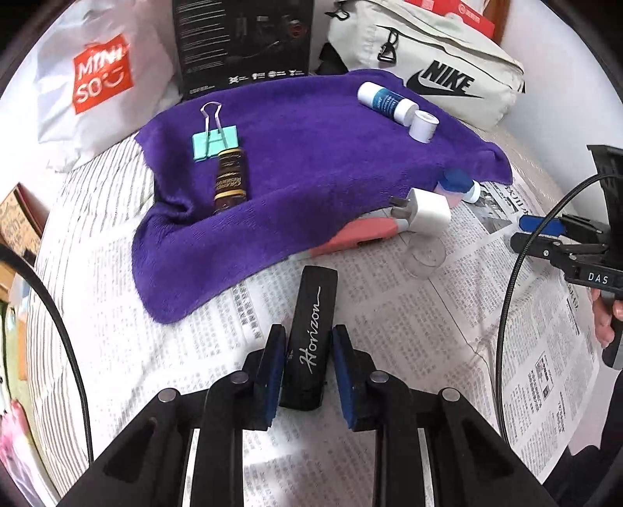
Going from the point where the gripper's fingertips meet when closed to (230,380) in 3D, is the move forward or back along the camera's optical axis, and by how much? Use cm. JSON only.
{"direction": "back", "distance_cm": 6.0}

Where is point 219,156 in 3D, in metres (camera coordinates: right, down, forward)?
(-0.075, -0.098, 0.178)

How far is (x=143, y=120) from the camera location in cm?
22.8

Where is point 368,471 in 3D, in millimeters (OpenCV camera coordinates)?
(31, 102, 88)

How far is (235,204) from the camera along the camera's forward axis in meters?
0.151

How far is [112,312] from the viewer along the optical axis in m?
0.122

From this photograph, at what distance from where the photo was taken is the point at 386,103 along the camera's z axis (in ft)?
0.744

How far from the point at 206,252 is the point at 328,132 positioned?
180 millimetres

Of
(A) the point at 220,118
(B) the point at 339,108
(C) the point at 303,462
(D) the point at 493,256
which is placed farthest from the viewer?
(B) the point at 339,108

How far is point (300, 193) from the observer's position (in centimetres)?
12.6

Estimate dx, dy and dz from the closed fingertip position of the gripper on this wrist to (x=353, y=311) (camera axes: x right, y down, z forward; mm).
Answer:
(27, -11, 5)

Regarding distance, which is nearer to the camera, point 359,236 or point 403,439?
point 403,439

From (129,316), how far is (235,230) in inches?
3.72

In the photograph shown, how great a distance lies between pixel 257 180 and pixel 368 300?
4.81 inches

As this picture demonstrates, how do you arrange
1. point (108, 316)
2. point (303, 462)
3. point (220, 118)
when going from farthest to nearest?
1. point (220, 118)
2. point (108, 316)
3. point (303, 462)

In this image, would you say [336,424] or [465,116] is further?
[465,116]

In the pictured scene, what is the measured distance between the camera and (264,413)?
61 millimetres

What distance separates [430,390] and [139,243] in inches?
7.25

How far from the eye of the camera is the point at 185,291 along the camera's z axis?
0.401ft

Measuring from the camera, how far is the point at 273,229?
0.128 meters

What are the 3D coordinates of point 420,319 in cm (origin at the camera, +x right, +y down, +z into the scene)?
(6.9, 3.0, 13.4)

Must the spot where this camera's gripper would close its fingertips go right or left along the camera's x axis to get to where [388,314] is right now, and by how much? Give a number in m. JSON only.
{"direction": "right", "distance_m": 0.048}

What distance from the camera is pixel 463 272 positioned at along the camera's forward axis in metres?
0.152

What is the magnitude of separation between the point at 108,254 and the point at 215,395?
0.161 m

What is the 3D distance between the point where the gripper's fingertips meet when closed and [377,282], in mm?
54

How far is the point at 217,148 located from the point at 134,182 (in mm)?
97

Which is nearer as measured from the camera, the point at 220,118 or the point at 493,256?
the point at 493,256
